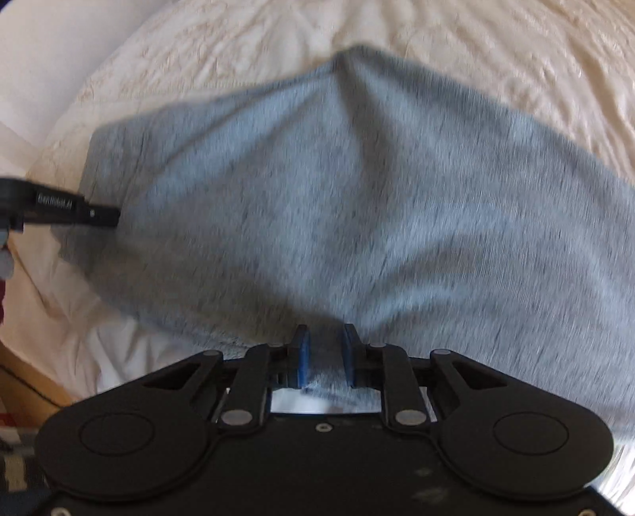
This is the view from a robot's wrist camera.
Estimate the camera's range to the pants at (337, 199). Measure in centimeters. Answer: 15.6 centimetres
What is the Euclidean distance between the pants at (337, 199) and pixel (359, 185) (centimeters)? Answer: 1.4 centimetres
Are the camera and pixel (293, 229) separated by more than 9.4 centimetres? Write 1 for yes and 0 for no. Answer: 1
